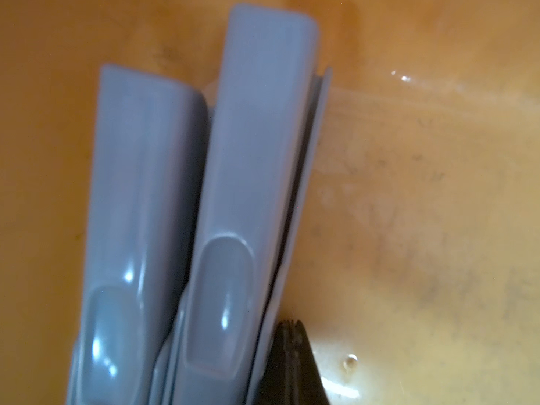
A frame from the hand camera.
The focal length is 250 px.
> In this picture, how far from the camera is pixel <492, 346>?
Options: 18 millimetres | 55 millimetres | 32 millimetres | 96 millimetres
96 millimetres
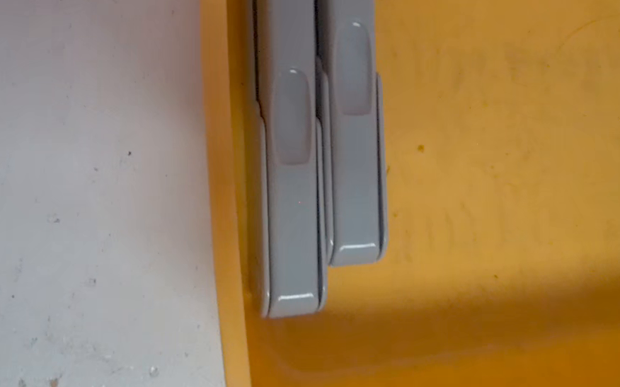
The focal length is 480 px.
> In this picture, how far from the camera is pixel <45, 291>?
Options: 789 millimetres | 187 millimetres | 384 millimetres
187 millimetres
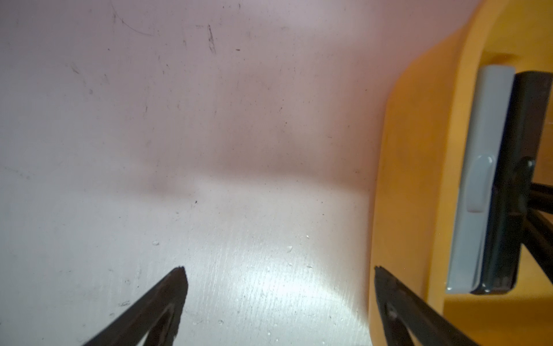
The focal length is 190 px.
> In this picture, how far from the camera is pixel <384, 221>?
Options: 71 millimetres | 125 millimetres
125 millimetres
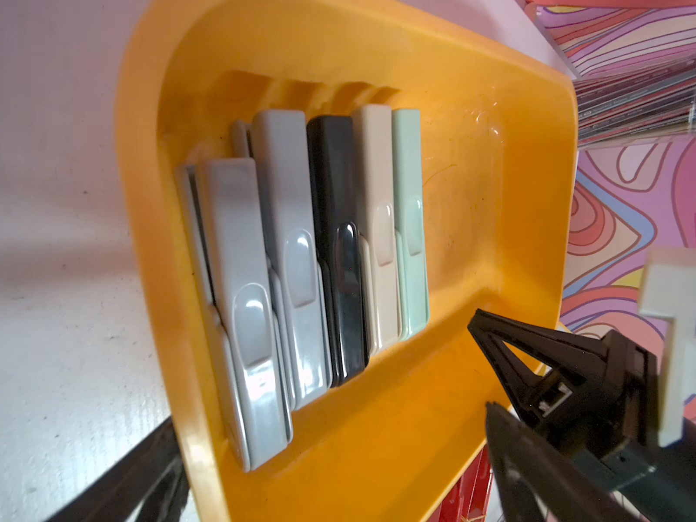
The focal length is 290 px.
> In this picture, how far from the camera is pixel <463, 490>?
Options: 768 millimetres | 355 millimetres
355 millimetres
